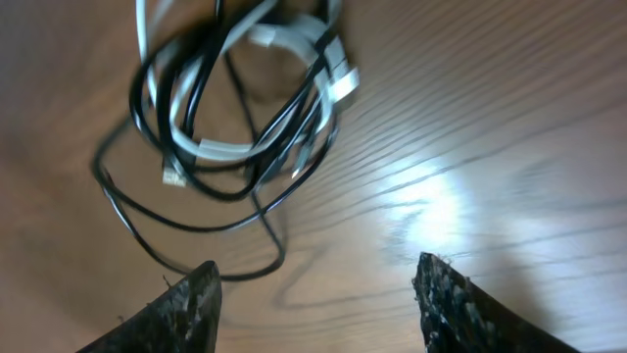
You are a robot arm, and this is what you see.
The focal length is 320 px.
Distance, pixel (506, 26) to pixel (202, 268), in inches? Format: JSON Answer: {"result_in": 7.0}
How far apart, point to point, are pixel (168, 185) and pixel (315, 247), in inches? Format: JSON Answer: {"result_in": 5.7}
Check whether pixel (470, 214) lies at a greater depth than pixel (501, 44). Format: JSON Answer: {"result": true}
Is the distance from the camera to pixel (202, 268) smaller than the distance from the camera to pixel (315, 247)? Format: JSON Answer: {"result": true}
How far from the camera would you say pixel (366, 292) is, in inches? Format: JSON Answer: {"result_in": 10.8}
Tell me: pixel (168, 185) or pixel (506, 26), which is nearer the camera? Format: JSON Answer: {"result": "pixel (506, 26)"}
